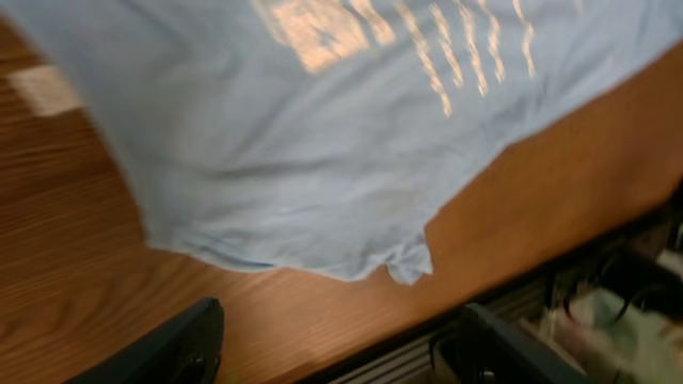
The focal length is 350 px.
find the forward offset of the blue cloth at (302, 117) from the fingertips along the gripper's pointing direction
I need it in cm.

19.2 cm.

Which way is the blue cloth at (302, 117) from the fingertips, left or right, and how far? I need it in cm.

Left: 3.0 cm.

